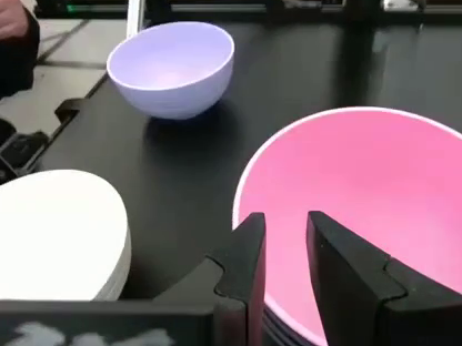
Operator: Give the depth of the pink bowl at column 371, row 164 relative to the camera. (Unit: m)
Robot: approximately 0.242m
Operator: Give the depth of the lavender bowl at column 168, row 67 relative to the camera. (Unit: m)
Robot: approximately 0.467m
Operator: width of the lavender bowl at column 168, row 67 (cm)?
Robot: approximately 13.9cm
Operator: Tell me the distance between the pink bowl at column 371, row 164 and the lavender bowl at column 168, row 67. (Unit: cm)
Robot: approximately 32.0cm
